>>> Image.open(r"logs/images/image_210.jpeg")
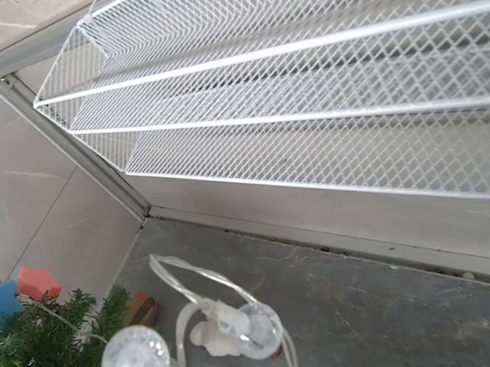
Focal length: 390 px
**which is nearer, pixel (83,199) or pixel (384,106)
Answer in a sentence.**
The closer one is pixel (384,106).

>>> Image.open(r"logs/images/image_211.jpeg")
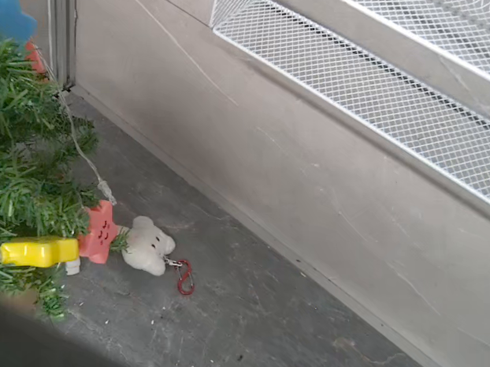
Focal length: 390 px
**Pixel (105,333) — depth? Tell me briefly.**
0.444 m, roughly.

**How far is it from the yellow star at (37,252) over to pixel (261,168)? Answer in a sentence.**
I'd say 0.384 m.

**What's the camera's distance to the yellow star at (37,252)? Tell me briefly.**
Close to 0.268 m.

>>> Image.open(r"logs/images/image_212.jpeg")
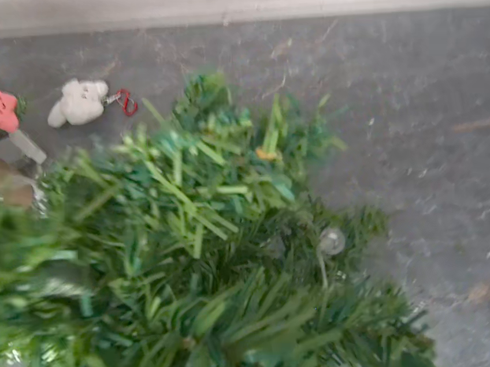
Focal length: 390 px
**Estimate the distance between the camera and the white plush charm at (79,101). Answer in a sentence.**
That's 0.542 m.

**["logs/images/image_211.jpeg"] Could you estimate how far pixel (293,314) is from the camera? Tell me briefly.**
Somewhere near 0.554 m.

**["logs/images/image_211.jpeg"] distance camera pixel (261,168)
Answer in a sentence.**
I'd estimate 0.604 m.

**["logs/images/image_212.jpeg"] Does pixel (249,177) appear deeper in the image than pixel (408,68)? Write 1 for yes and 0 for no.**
0

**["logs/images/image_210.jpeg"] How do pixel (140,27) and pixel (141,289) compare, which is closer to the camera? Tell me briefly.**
Going with pixel (140,27).

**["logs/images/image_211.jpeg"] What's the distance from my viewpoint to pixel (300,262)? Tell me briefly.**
Close to 0.623 m.

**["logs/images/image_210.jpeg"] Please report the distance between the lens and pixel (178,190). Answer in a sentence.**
The camera is 0.754 m from pixel (178,190).

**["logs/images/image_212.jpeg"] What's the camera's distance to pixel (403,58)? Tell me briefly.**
0.516 m from the camera.

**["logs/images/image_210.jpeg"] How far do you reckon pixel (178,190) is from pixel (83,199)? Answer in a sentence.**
I get 0.219 m.

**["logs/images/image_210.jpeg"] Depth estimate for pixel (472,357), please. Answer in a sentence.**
The camera is 0.446 m from pixel (472,357).

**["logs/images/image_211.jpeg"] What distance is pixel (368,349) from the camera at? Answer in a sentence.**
It's about 0.564 m away.

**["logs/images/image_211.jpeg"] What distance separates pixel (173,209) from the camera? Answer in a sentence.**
That's 0.598 m.

